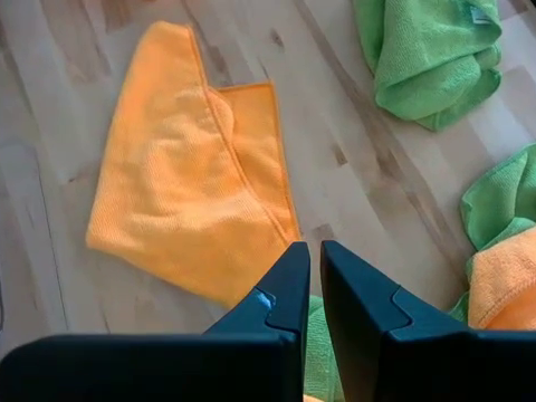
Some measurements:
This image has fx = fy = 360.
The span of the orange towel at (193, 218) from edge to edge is 18.9 cm.
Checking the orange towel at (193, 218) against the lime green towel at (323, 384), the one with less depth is the lime green towel.
